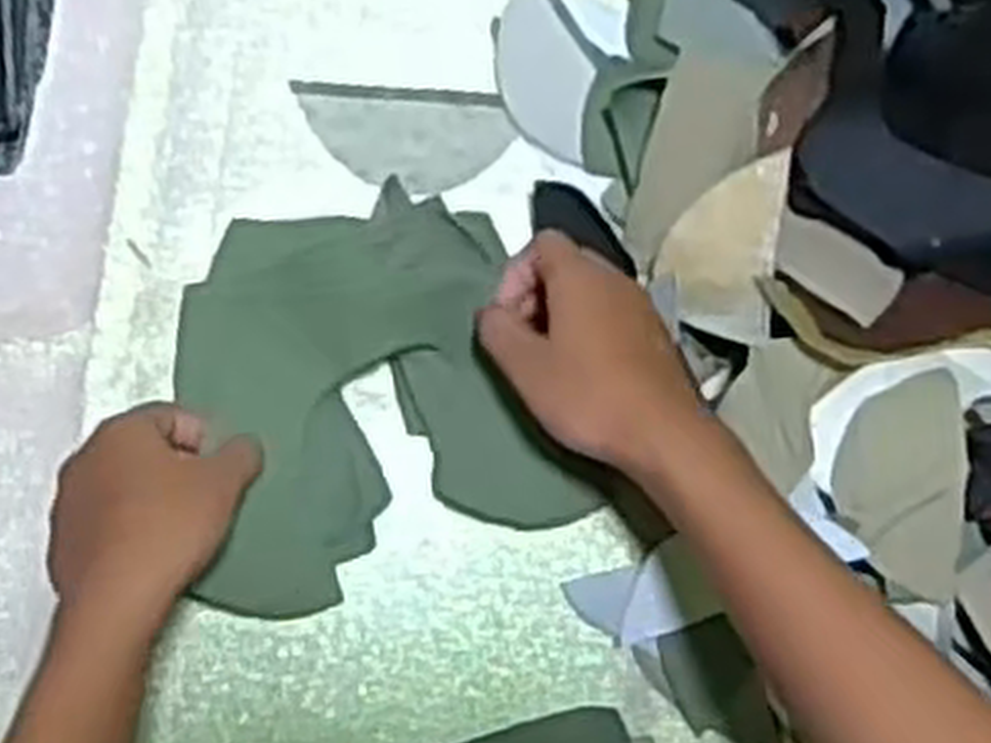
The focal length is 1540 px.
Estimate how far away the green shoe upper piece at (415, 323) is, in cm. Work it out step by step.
Edge pixels: (197, 600), (585, 464)
Physical size: about 17.9 cm
Size in pixels = sqrt((585 - 197)^2 + (600 - 464)^2) = 411 px
Depth = focal length * physical size / size in pixels = 1540 * 17.9 / 411 = 67.1 cm
